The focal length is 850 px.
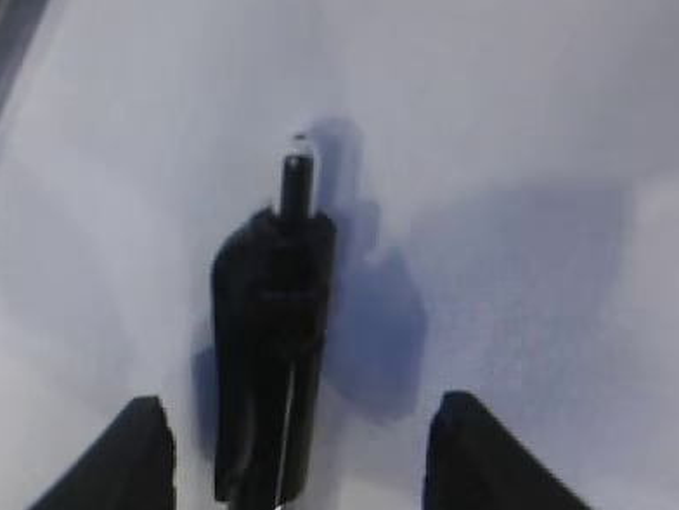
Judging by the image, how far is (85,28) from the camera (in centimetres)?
10.4

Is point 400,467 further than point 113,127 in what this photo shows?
Yes

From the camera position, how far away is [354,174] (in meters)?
0.113

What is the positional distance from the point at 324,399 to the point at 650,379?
4.8 centimetres

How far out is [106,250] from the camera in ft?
0.386

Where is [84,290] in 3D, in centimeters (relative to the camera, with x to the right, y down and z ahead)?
(-3.7, 0.5, 12.0)

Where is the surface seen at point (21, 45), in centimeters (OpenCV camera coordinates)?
(-4.0, -2.6, 10.5)

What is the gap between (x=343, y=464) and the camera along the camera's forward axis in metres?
0.134

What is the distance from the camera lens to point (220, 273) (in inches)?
4.34

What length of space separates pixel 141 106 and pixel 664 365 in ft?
0.271

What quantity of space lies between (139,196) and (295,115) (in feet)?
0.079

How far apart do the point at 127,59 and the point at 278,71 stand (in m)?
0.019

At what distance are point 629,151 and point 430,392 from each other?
0.045m

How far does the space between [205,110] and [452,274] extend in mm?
41

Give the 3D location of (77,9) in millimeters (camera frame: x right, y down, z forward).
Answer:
(-32, -30, 103)

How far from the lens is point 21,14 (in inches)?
4.05

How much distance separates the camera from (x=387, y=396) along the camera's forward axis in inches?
5.06

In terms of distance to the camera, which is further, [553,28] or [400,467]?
[400,467]

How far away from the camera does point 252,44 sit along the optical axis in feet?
0.345

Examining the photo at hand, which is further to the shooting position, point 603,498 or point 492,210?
point 603,498

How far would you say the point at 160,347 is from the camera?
12.5 cm
